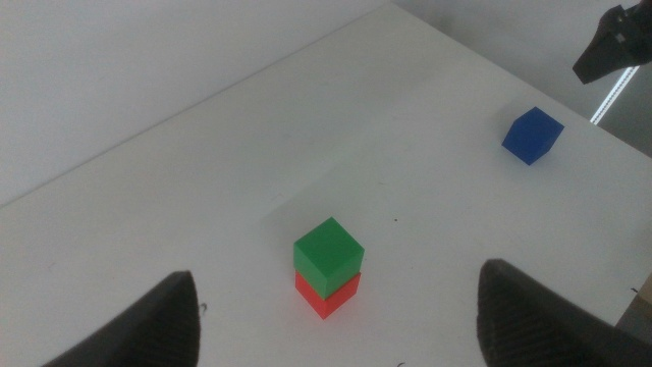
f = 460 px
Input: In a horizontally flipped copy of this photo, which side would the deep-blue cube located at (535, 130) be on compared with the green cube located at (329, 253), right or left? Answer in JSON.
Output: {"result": "left"}
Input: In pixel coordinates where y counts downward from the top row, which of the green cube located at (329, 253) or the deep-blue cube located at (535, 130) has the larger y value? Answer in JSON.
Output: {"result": "the green cube"}
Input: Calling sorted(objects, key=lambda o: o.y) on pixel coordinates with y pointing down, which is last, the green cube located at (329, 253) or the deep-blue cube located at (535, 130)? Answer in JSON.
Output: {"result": "the green cube"}
